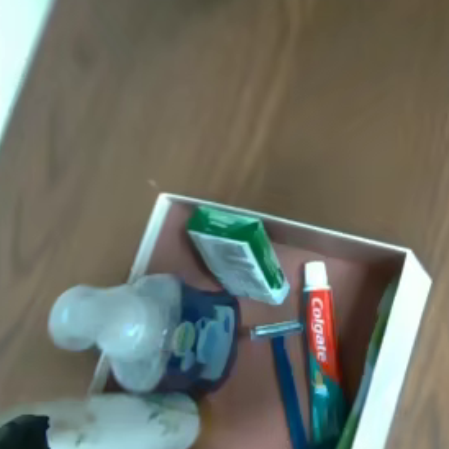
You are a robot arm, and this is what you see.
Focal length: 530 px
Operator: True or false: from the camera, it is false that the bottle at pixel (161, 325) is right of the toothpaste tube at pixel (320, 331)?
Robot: True
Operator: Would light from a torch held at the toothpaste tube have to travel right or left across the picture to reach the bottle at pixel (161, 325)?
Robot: Left
